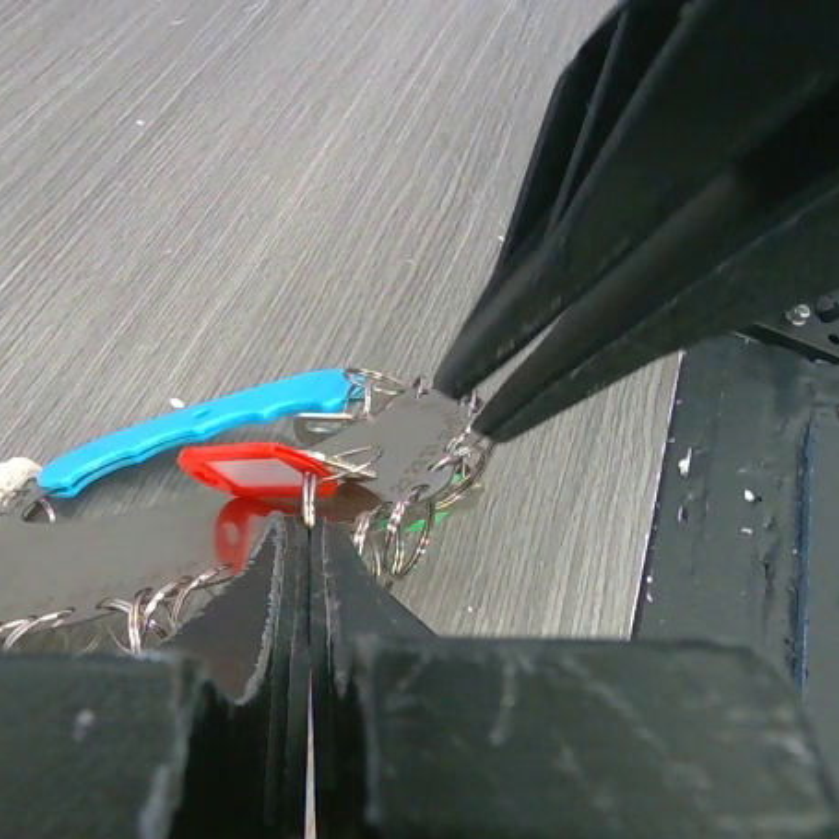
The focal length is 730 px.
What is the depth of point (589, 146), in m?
0.134
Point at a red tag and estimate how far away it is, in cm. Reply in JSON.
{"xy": [242, 469], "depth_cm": 17.1}
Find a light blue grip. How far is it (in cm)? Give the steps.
Pixel: (316, 391)
Opposite edges: (37, 482), (350, 381)
Apparent span = √((350 − 37)² + (482 − 381)²) = 329 px
Actual span ≈ 11.4 cm
Depth = focal length × actual span / apparent span = 730 × 11.4 / 329 = 25.3 cm
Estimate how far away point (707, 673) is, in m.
0.033
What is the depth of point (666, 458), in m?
0.304
